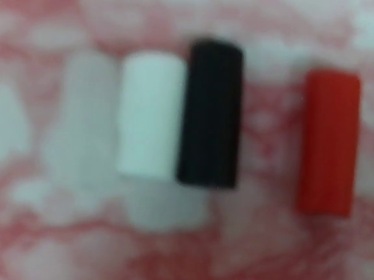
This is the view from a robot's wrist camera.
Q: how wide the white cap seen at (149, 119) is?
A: 0.6 inches
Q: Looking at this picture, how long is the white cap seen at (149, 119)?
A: 1.3 inches
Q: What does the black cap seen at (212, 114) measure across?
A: 0.6 inches
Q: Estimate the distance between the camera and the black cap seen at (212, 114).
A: 4.1 inches
